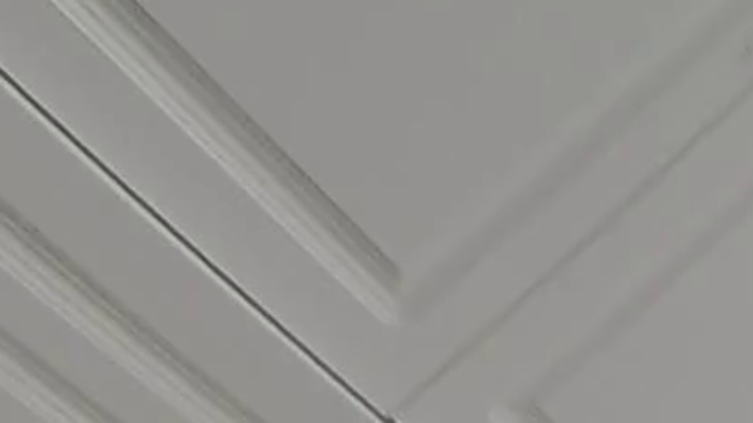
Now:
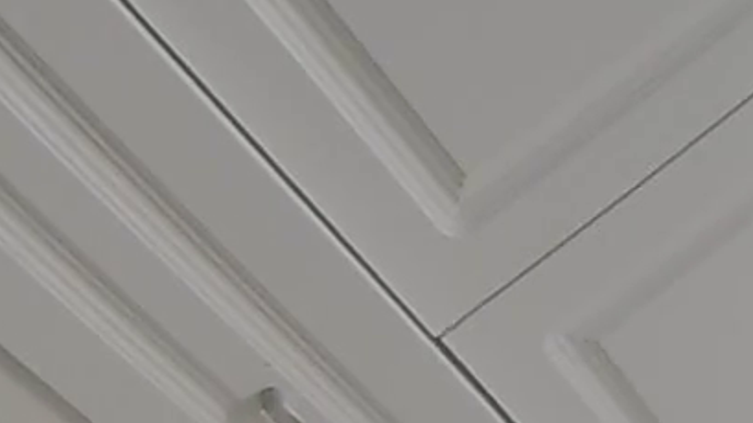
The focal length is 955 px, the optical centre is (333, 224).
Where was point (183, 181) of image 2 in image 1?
[143, 300]
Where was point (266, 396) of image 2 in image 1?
out of view
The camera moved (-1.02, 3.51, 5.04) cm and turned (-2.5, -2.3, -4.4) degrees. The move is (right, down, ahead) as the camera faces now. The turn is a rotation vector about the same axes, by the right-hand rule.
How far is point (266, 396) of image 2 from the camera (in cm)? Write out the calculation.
In image 1: out of view, so can't triangulate
Depth ≈ 55.4 cm
